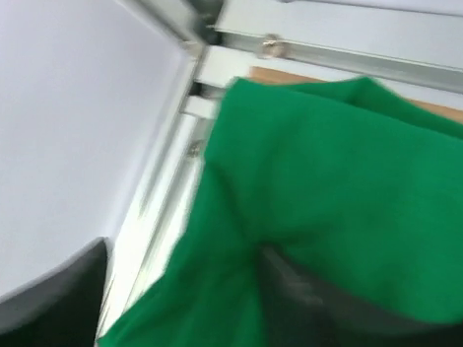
With respect to the fingers, the green cloth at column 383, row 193 is located on the right.
